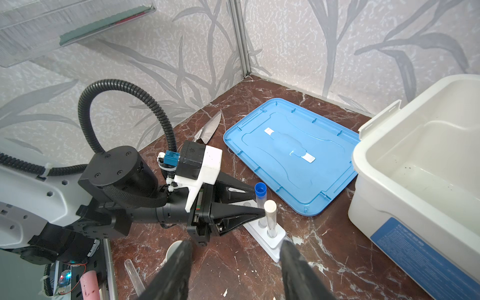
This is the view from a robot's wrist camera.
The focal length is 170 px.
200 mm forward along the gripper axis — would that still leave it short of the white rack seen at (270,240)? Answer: No
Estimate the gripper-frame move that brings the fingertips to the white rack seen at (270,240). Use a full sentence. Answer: The gripper should go 2.6 in right, 6.7 in down and 5.2 in forward.
